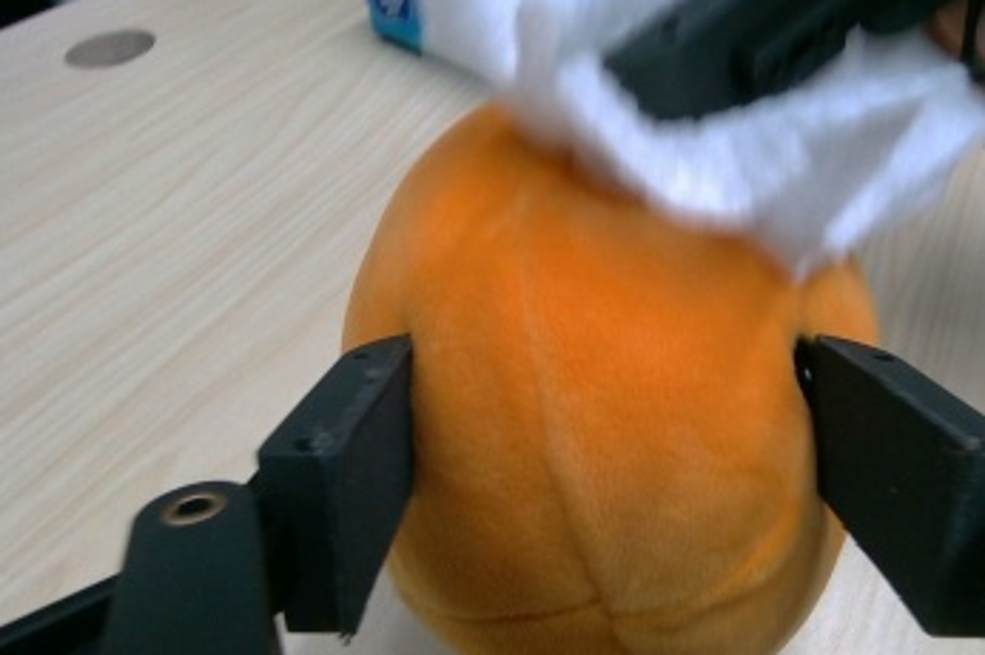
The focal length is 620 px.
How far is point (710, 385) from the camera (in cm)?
7.9
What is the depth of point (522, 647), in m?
0.085
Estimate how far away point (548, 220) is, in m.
0.090
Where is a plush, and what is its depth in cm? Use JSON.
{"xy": [619, 542], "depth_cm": 7.7}
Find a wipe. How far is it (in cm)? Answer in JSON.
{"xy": [812, 166], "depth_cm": 9.7}
